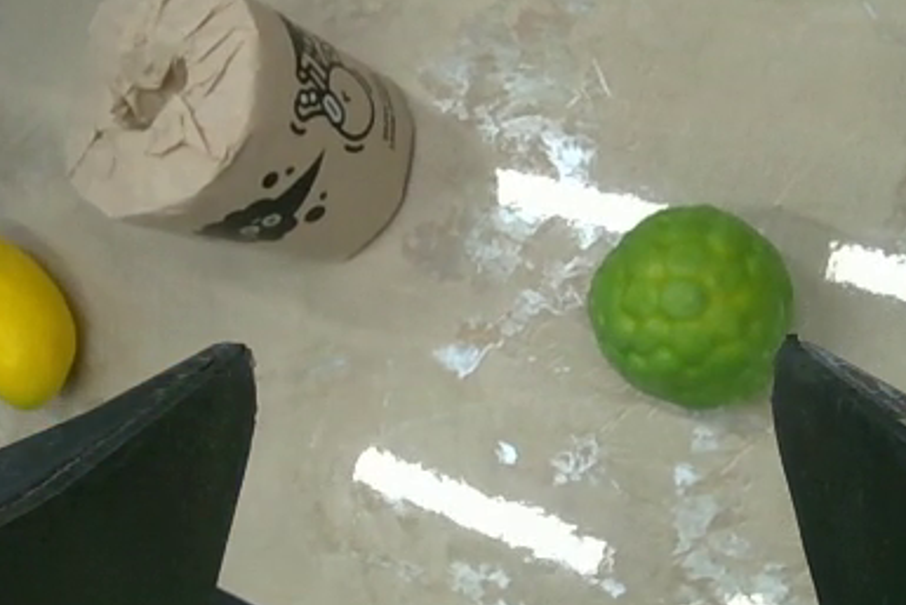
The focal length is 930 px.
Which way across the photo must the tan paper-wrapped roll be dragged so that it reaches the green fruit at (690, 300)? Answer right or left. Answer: Right.
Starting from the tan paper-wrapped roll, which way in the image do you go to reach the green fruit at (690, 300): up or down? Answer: Down.
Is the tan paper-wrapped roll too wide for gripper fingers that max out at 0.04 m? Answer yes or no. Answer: Yes.
